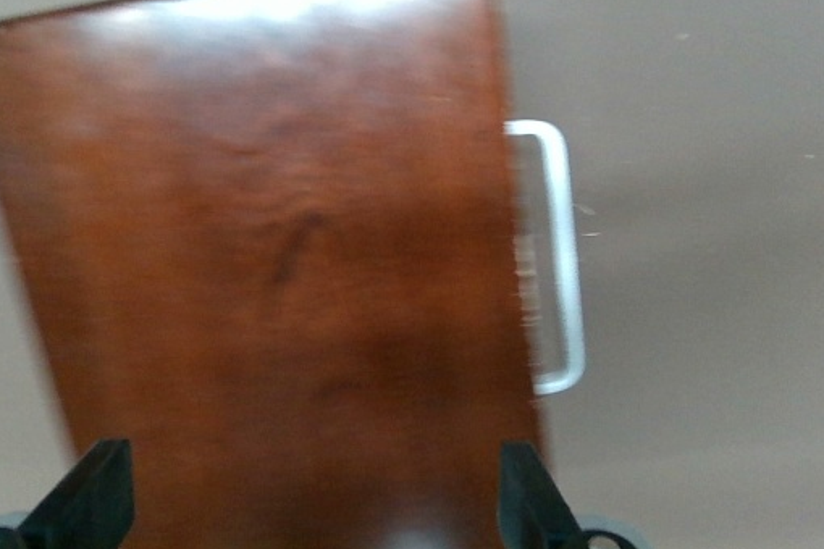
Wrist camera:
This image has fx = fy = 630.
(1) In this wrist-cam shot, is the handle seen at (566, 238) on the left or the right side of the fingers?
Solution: Right, judging by the image.
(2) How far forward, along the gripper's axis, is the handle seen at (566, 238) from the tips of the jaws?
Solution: Close to 35.1 cm.
